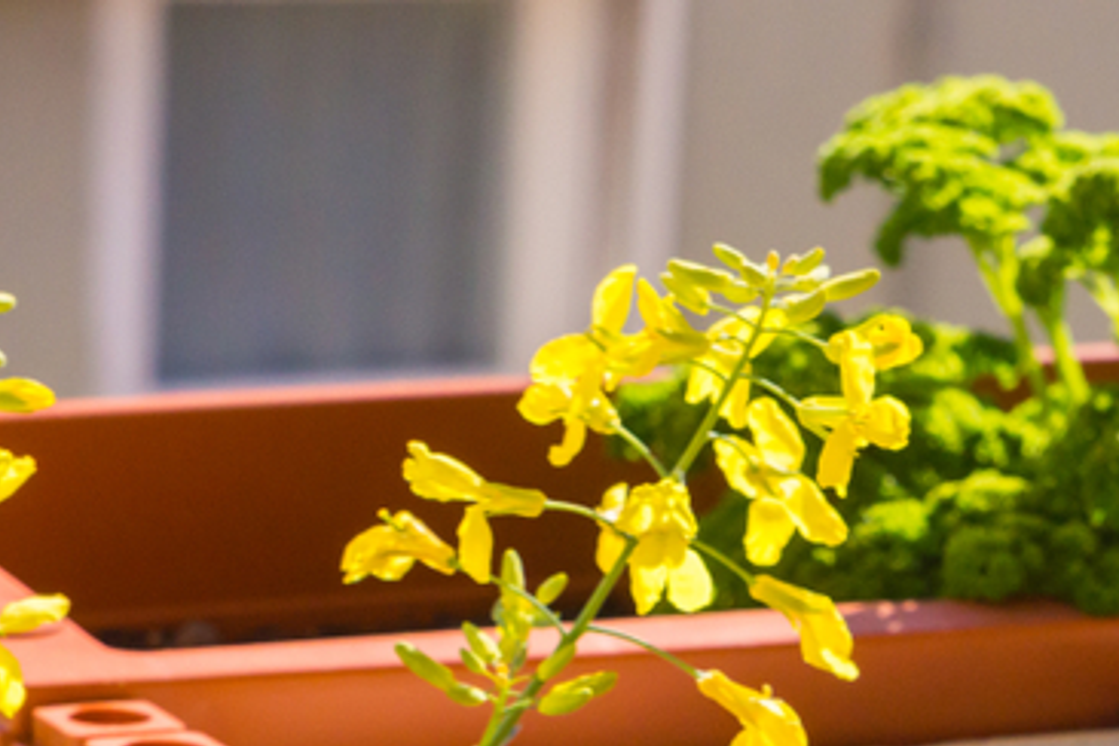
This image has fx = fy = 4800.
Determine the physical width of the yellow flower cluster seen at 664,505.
about 12.5 cm
